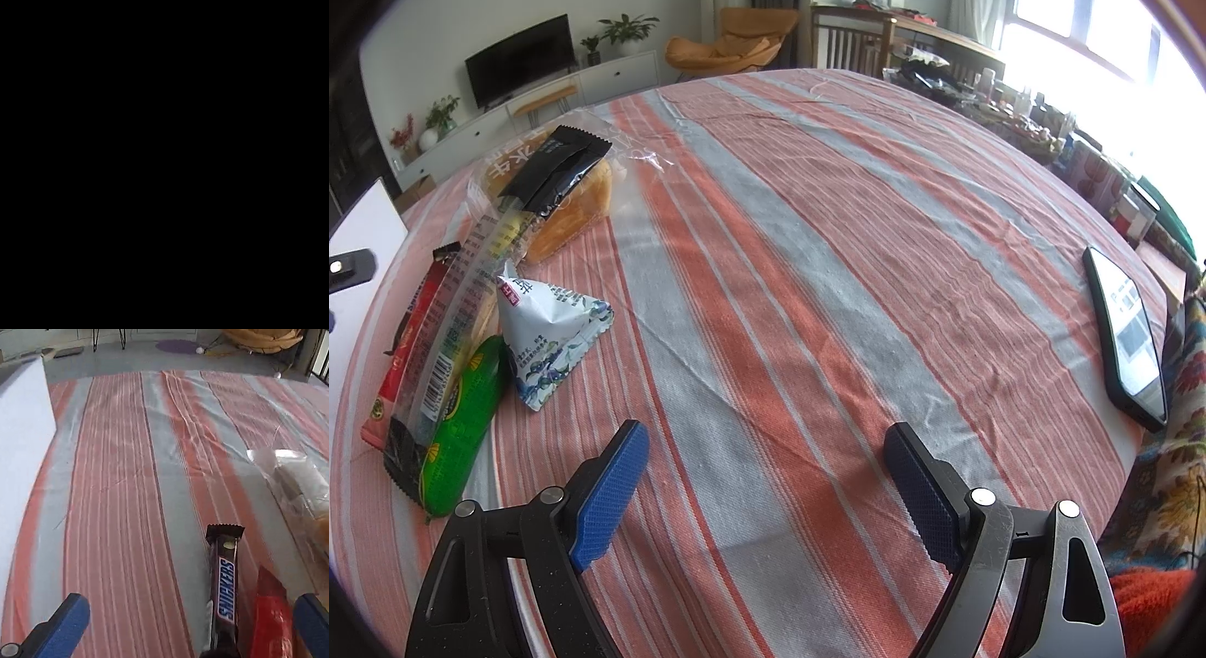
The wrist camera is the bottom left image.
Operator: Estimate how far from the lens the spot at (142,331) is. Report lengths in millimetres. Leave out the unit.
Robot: 2163
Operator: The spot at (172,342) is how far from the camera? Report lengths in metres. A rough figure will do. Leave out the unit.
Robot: 2.20
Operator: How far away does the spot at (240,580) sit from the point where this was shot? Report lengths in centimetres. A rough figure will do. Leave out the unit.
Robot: 18
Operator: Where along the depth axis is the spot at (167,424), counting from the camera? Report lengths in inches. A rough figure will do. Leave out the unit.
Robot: 12
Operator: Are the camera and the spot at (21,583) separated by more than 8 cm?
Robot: yes
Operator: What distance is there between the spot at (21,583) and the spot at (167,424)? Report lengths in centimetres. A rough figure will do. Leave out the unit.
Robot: 23
